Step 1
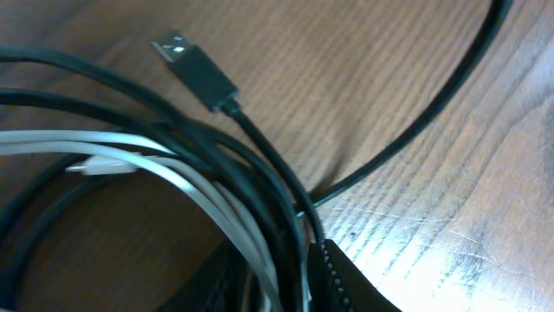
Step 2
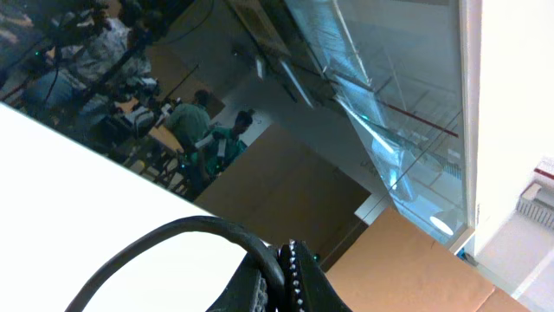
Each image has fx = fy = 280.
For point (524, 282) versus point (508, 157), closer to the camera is point (508, 157).
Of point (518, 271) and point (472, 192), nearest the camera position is point (472, 192).
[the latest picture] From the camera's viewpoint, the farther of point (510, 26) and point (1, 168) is point (510, 26).
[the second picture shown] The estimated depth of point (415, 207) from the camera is 2599 mm.
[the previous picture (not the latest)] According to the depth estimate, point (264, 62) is 129 mm from the camera.
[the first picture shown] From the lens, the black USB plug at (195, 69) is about 122 mm away.
